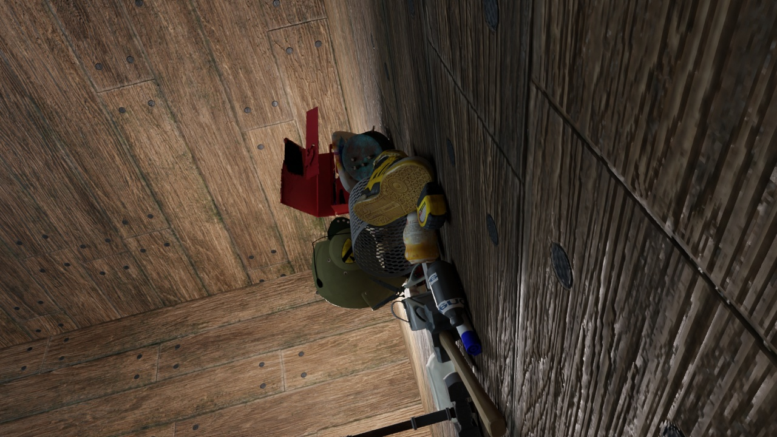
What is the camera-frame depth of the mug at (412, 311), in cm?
116.6
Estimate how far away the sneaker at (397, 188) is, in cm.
98.1
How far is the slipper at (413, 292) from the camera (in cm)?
143.5
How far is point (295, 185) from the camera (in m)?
1.488
